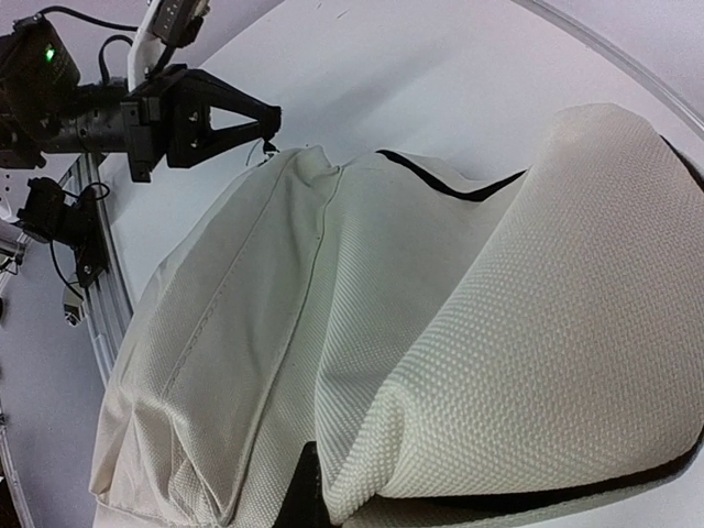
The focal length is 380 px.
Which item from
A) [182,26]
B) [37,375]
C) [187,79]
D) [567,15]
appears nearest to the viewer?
[182,26]

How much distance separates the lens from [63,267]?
564 millimetres

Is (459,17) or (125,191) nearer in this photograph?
(459,17)

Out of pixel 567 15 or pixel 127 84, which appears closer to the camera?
pixel 127 84

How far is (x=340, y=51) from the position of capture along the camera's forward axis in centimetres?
48.8

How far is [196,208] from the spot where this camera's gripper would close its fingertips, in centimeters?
46.2

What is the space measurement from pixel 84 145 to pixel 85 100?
0.036 meters

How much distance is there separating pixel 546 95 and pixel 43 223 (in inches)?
27.40

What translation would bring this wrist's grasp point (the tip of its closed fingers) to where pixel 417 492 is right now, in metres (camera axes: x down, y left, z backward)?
(-0.004, -0.013, 0.026)

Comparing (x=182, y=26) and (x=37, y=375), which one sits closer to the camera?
(x=182, y=26)

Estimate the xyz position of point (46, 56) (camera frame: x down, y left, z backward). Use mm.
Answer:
(-137, 196, -169)

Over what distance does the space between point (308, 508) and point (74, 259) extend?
26.97 inches

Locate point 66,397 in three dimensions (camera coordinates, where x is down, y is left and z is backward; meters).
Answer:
(0.214, 0.448, -0.473)

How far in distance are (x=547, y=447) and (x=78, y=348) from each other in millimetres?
634

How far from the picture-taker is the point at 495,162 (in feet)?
1.201

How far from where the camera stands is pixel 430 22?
45.4cm

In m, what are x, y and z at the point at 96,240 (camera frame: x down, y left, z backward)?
(-0.040, 0.403, -0.526)

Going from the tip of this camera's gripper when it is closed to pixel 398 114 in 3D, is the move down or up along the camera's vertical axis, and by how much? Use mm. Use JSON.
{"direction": "up", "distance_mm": 228}

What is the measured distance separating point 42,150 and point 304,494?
329mm

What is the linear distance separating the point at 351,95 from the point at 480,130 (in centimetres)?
17.3

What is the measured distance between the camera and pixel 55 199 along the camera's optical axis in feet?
1.497

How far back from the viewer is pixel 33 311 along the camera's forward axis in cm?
57.0

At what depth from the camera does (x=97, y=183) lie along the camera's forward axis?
1.940 ft

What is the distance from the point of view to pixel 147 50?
8.03 inches

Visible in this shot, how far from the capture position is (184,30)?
8.13 inches

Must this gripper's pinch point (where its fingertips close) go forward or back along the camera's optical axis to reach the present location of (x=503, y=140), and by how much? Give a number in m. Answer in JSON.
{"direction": "forward", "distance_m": 0.276}

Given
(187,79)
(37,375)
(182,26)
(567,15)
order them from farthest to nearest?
1. (37,375)
2. (567,15)
3. (187,79)
4. (182,26)
